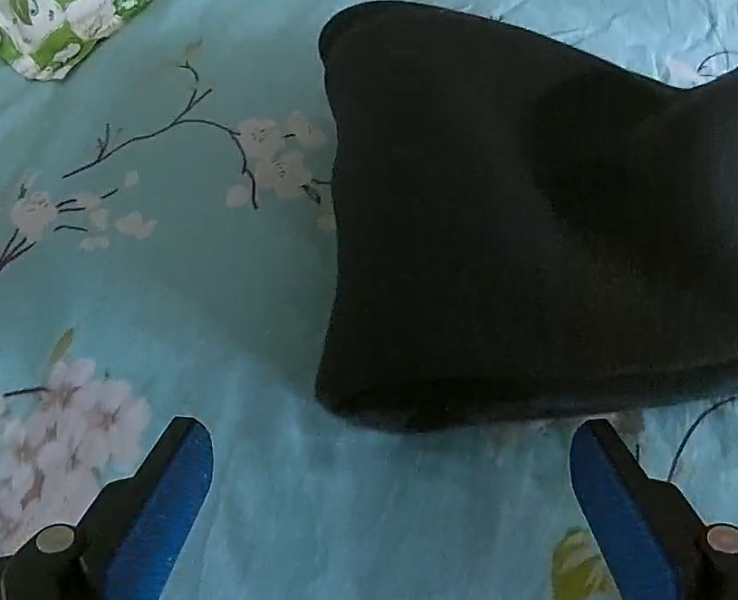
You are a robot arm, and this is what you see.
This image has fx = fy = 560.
(1) How far does the surface at (199, 229) sit from the surface at (270, 2)?
[a] 31.4 centimetres
[b] 13.1 centimetres
[c] 20.3 centimetres
Solution: [c]
(2) Which of these is closer to the viewer: the surface at (37, 377) or the surface at (270, 2)?
[a] the surface at (270, 2)
[b] the surface at (37, 377)
Solution: [b]
(3) How long would a straight line from the surface at (244, 199) to the surface at (449, 563) be?
[a] 15.8 centimetres
[b] 7.5 centimetres
Solution: [a]
(4) How far from the camera would you say the surface at (199, 229) is?
[a] 38.8 centimetres
[b] 21.1 centimetres
[c] 71.2 centimetres
[d] 130.8 centimetres
Solution: [b]
(5) Depth order question: does the surface at (130, 143) come after the surface at (217, 257) going away from the camera?
[a] Yes
[b] No
Solution: [a]
(6) The surface at (449, 563) vs the surface at (244, 199): is the first one farther from the camera?
[a] No
[b] Yes
Solution: [a]
(7) Q: distance between the surface at (37, 377) and the surface at (217, 257)?
[a] 11.6 centimetres
[b] 8.1 centimetres
Solution: [b]
